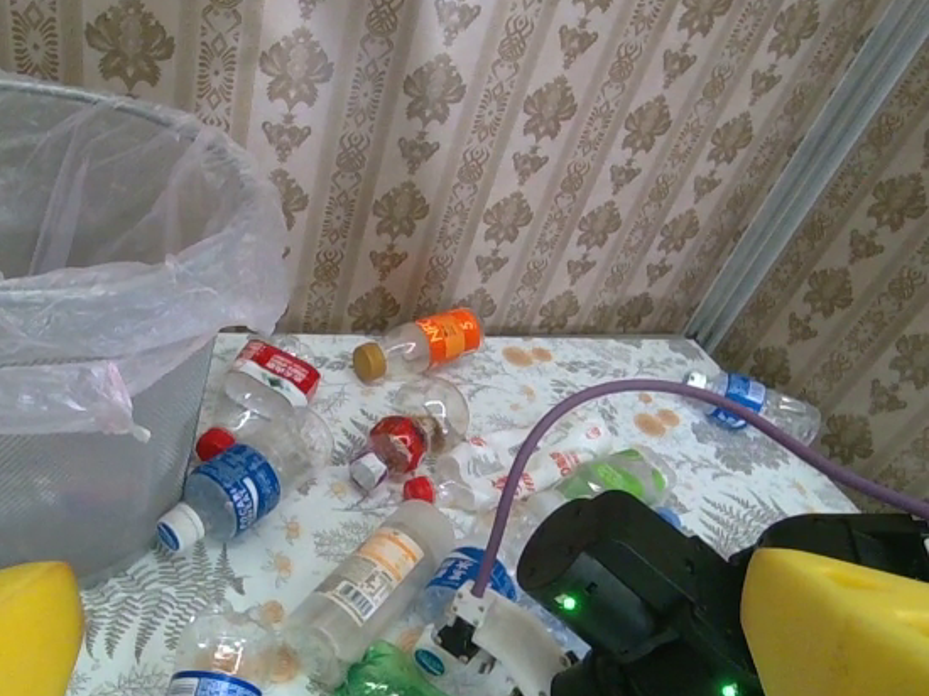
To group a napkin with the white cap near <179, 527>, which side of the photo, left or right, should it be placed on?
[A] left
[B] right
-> [A] left
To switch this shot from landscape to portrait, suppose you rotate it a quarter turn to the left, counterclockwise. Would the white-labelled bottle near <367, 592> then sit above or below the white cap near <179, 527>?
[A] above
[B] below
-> [A] above
